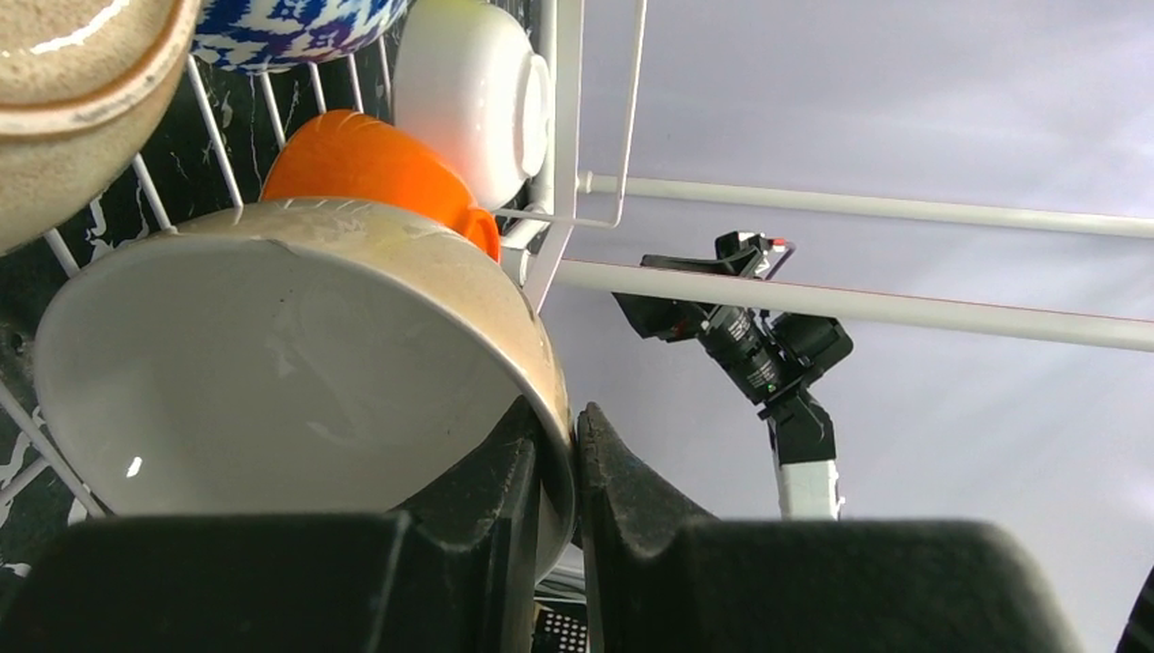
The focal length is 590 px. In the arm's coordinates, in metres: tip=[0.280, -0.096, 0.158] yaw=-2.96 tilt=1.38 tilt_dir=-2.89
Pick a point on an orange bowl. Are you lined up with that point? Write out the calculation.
Orange bowl: pixel (350, 157)
Spot straight below the gripper: (323, 364)
Gap right in the image ~ 0.071 m
Gap up in the image ~ 0.020 m
Image right, in the arm's axes = (cos(yaw), sin(yaw)) = (cos(-2.96), sin(-2.96)) = (-0.984, -0.181)
Image up, in the arm's axes = (-sin(yaw), cos(yaw)) = (0.181, -0.984)
Move = gap right * image right + gap up * image up = 0.071 * (-0.984, -0.181) + 0.020 * (0.181, -0.984) = (-0.066, -0.033) m
Goal = tip + move = (0.280, -0.096) + (-0.066, -0.033) = (0.214, -0.129) m
Length of the move = sqrt((-0.066)**2 + (-0.033)**2) = 0.074 m
Lined up (within 0.02 m)? 0.074 >= 0.02, so no
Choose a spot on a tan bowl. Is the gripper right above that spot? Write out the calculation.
Tan bowl: pixel (94, 53)
Spot straight below the gripper: (323, 364)
Gap right in the image ~ -0.033 m
Gap up in the image ~ 0.096 m
Image right, in the arm's axes = (cos(yaw), sin(yaw)) = (cos(-2.96), sin(-2.96)) = (-0.984, -0.181)
Image up, in the arm's axes = (-sin(yaw), cos(yaw)) = (0.181, -0.984)
Move = gap right * image right + gap up * image up = -0.033 * (-0.984, -0.181) + 0.096 * (0.181, -0.984) = (0.050, -0.088) m
Goal = tip + move = (0.280, -0.096) + (0.050, -0.088) = (0.330, -0.184) m
Length of the move = sqrt(0.050**2 + (-0.088)**2) = 0.101 m
Lined up (within 0.02 m)? 0.101 >= 0.02, so no
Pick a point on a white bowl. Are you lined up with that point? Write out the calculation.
White bowl: pixel (470, 80)
Spot straight below the gripper: (323, 364)
Gap right in the image ~ 0.154 m
Gap up in the image ~ 0.010 m
Image right, in the arm's axes = (cos(yaw), sin(yaw)) = (cos(-2.96), sin(-2.96)) = (-0.984, -0.181)
Image up, in the arm's axes = (-sin(yaw), cos(yaw)) = (0.181, -0.984)
Move = gap right * image right + gap up * image up = 0.154 * (-0.984, -0.181) + 0.010 * (0.181, -0.984) = (-0.150, -0.038) m
Goal = tip + move = (0.280, -0.096) + (-0.150, -0.038) = (0.130, -0.134) m
Length of the move = sqrt((-0.150)**2 + (-0.038)**2) = 0.155 m
Lined up (within 0.02 m)? 0.155 >= 0.02, so no
